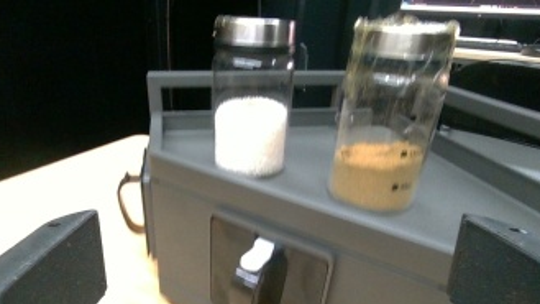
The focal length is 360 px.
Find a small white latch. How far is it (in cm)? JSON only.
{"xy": [253, 258], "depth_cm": 16.7}
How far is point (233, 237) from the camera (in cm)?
19.3
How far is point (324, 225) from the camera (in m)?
0.158
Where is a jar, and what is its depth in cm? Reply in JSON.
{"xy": [253, 40], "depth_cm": 20.8}
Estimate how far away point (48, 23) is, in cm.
100.6
